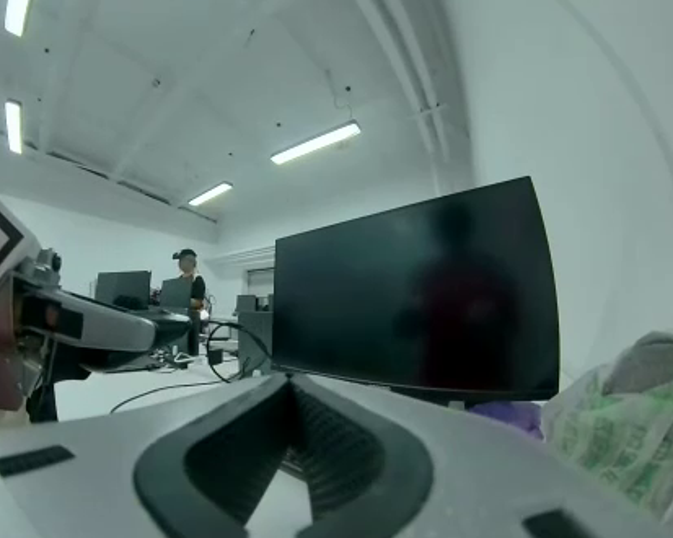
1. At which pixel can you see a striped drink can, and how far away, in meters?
I can't see the striped drink can here.
